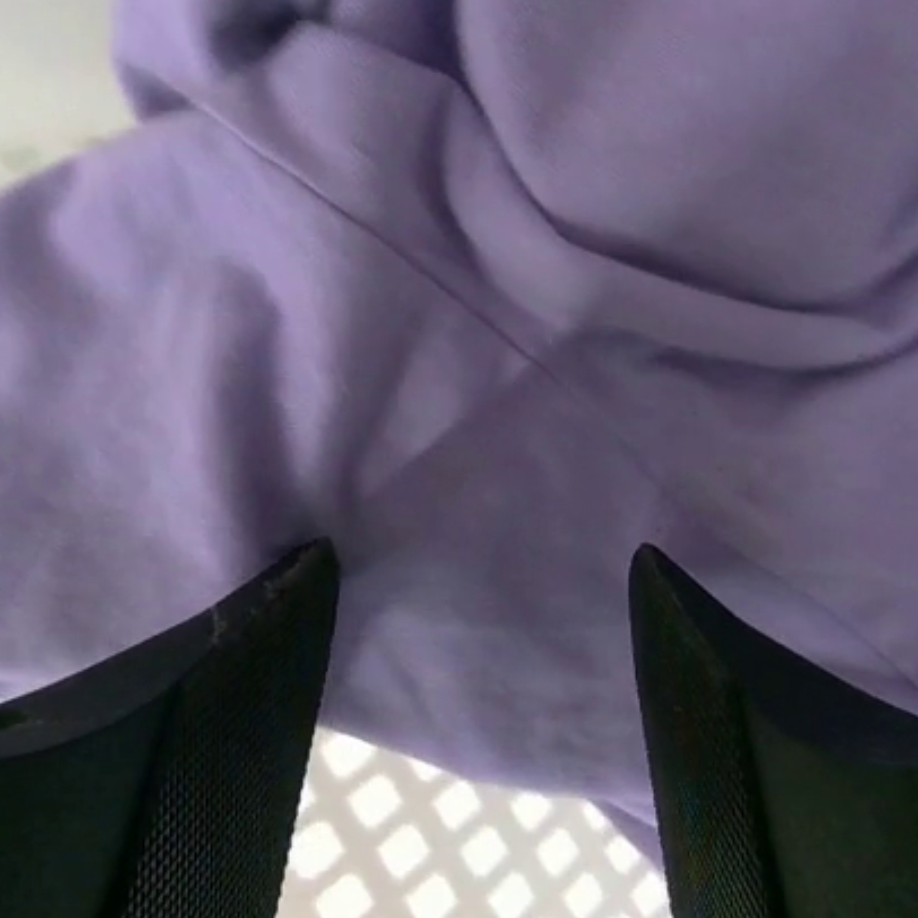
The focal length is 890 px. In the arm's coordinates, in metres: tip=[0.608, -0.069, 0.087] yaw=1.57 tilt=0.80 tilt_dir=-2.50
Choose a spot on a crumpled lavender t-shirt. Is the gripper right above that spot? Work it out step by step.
Crumpled lavender t-shirt: at (677, 209)
Spot straight below the gripper: (480, 561)
Gap right in the image ≈ 0.030 m
Gap up in the image ≈ 0.057 m
Image right, in the arm's axes = (cos(yaw), sin(yaw)) = (cos(1.57), sin(1.57)) = (0.001, 1.000)
Image up, in the arm's axes = (-sin(yaw), cos(yaw)) = (-1.000, 0.001)
Move = gap right × image right + gap up × image up = 0.030 × (0.001, 1.000) + 0.057 × (-1.000, 0.001) = (-0.057, 0.030) m
Goal = tip + move = (0.608, -0.069) + (-0.057, 0.030) = (0.551, -0.039) m
Length of the move = √((-0.057)² + 0.030²) = 0.064 m
Lined up (within 0.02 m)? 0.064 ≥ 0.02, so no
